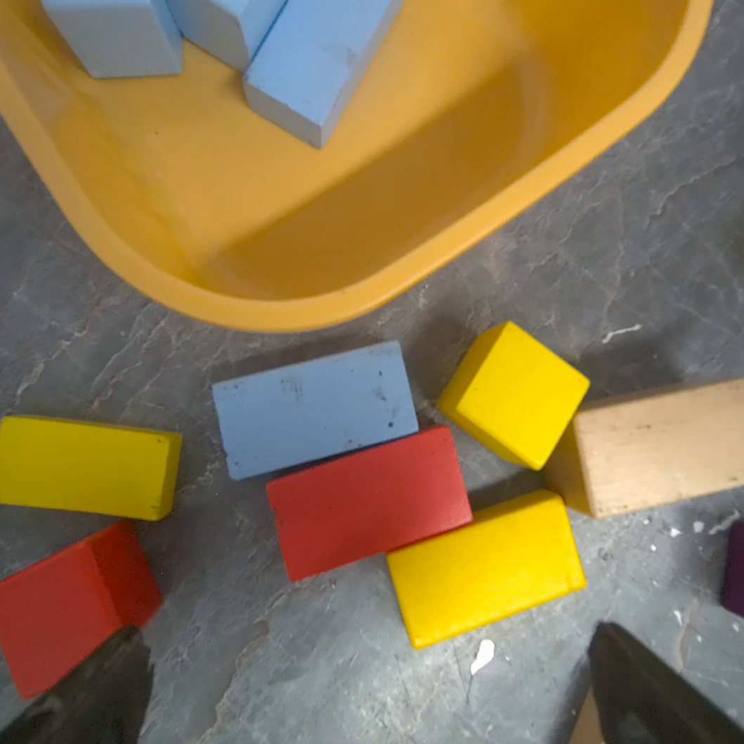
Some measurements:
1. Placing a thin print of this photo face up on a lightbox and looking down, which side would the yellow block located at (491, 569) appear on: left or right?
Right
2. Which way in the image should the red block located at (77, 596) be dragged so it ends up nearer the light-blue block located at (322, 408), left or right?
Right
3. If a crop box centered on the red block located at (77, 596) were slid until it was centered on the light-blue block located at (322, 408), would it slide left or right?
Right
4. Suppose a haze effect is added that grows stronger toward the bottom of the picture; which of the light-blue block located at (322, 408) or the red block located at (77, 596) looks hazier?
The red block
